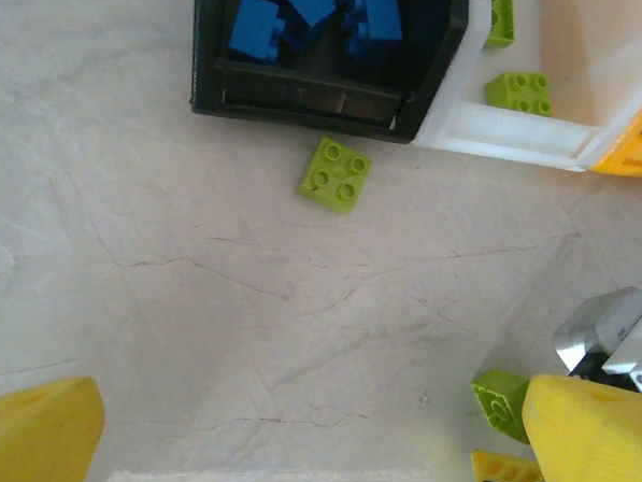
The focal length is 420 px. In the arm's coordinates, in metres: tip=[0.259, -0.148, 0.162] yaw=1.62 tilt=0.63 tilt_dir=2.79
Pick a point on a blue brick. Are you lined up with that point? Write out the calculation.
Blue brick: pixel (258, 28)
Where the gripper would land if lowered vertically: (236, 334)
Gap right in the image ≈ 0.004 m
Gap up in the image ≈ 0.155 m
Image right, in the arm's axes = (cos(yaw), sin(yaw)) = (cos(1.62), sin(1.62)) = (-0.049, 0.999)
Image up, in the arm's axes = (-sin(yaw), cos(yaw)) = (-0.999, -0.049)
Move = gap right × image right + gap up × image up = 0.004 × (-0.049, 0.999) + 0.155 × (-0.999, -0.049) = (-0.155, -0.004) m
Goal = tip + move = (0.259, -0.148) + (-0.155, -0.004) = (0.104, -0.152) m
Length of the move = √((-0.155)² + (-0.004)²) = 0.155 m
Lined up (within 0.02 m)? 0.155 ≥ 0.02, so no
